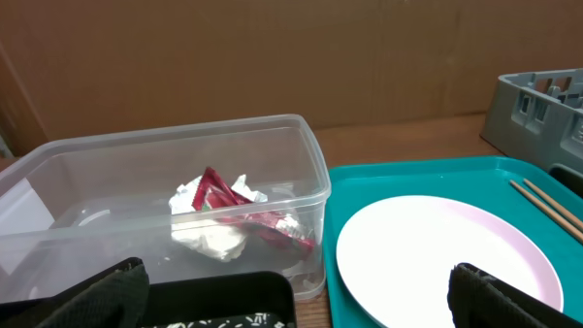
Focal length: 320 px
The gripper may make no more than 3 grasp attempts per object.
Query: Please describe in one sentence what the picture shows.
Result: The picture shows a clear plastic container with a crumpled red and white item inside, beside a teal tray bearing a round, pale plate with a pink edge and a pair of thin wooden sticks, with a grey basket and a brown panel behind.
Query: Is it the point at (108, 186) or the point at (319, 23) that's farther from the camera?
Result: The point at (319, 23)
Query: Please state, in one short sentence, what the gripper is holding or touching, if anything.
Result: The gripper does not appear to be holding anything.
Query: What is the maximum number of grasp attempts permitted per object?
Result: 3 attempts
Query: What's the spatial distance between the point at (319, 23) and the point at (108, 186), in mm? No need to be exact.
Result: 408 mm
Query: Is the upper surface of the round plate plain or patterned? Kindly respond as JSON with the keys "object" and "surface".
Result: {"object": "round plate", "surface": "plain"}
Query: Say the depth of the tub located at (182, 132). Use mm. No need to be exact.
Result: 389 mm
